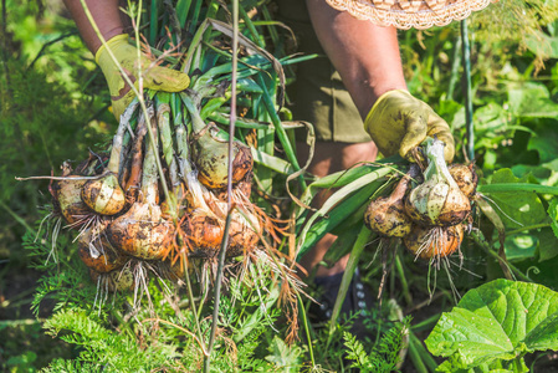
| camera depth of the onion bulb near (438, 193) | 102.3 cm |
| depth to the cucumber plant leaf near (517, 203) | 119.5 cm |
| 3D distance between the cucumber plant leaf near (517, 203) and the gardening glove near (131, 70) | 55.4 cm |
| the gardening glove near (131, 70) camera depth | 110.4 cm |
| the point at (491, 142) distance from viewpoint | 154.1 cm |
